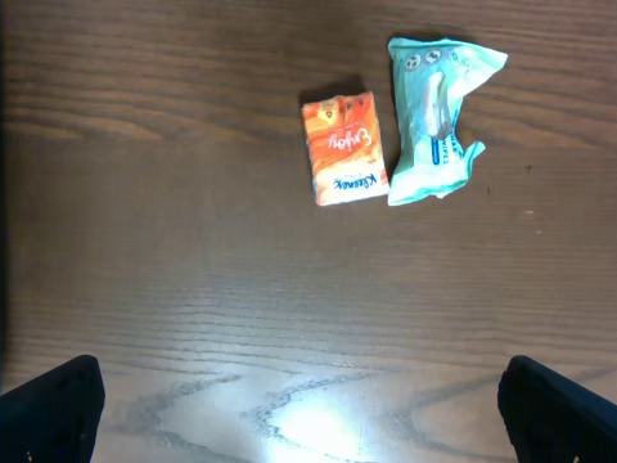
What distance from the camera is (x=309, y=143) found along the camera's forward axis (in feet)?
0.978

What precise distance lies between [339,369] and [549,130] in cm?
25.4

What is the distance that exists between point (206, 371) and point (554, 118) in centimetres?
34.1

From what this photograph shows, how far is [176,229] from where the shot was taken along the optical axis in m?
0.318

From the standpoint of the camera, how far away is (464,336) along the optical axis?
335mm

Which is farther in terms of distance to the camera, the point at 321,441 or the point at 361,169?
the point at 321,441

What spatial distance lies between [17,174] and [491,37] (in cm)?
38.2

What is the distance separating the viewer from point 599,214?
0.341 metres

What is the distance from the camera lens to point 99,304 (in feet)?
1.037

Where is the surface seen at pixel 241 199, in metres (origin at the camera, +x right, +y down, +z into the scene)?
(-0.052, -0.024, 0.321)

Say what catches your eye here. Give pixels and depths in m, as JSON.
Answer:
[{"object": "teal wrapper", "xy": [436, 118], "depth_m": 0.288}, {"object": "orange packet", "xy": [343, 147], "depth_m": 0.292}, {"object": "brown table", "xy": [207, 296], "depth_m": 0.321}]

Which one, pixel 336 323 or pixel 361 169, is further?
pixel 336 323

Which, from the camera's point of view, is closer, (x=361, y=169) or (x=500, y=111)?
(x=361, y=169)

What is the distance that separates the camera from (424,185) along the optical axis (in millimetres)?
296

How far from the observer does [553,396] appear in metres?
0.076

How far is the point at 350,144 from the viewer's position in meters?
0.291

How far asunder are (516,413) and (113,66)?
0.337 meters

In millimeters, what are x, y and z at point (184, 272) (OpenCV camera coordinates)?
(-96, 31, 320)
